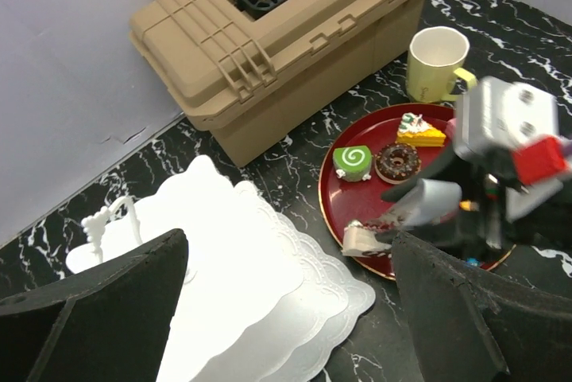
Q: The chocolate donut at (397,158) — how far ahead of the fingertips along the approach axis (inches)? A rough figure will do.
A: 12 in
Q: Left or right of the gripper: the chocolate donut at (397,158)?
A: Right
